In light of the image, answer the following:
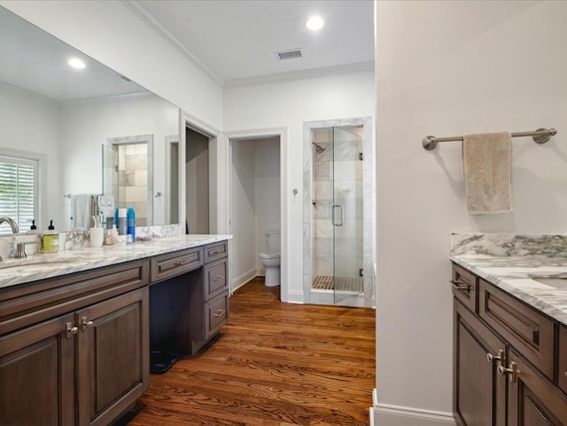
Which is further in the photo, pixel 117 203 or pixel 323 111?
pixel 323 111

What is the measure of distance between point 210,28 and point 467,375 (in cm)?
310

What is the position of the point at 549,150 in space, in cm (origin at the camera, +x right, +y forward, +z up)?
(126, 130, 30)

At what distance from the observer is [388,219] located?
4.76 ft

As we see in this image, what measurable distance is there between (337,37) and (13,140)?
2.66m

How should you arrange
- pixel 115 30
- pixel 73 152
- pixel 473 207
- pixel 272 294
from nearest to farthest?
pixel 473 207
pixel 73 152
pixel 115 30
pixel 272 294

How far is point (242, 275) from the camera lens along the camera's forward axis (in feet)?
14.1

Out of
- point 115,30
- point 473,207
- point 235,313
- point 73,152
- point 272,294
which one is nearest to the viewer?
point 473,207

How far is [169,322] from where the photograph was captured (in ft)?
7.24

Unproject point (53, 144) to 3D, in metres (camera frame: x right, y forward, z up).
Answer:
(-1.34, 1.61, 0.40)

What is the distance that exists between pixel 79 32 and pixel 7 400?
2.00 m

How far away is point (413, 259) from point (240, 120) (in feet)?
9.34

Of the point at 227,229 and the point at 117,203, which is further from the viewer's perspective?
the point at 227,229

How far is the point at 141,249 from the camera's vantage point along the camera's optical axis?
65.5 inches

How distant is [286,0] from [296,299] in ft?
9.93

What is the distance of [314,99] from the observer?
3.34 meters

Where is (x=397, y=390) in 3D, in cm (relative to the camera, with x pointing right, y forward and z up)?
(59, 143, -92)

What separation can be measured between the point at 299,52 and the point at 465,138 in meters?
2.22

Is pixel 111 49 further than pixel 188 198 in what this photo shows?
No

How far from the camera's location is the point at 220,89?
11.7 feet

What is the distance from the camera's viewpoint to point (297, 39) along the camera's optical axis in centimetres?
271

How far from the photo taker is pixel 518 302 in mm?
790

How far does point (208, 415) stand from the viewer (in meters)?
1.54
